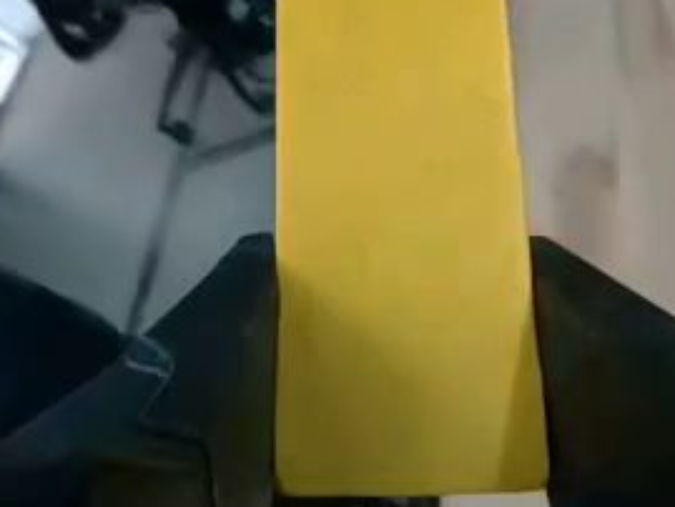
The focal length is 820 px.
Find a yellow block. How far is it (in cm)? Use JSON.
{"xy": [407, 357], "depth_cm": 8.8}
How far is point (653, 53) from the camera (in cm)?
44.0
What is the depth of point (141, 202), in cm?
250.8
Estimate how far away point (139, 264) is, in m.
2.345
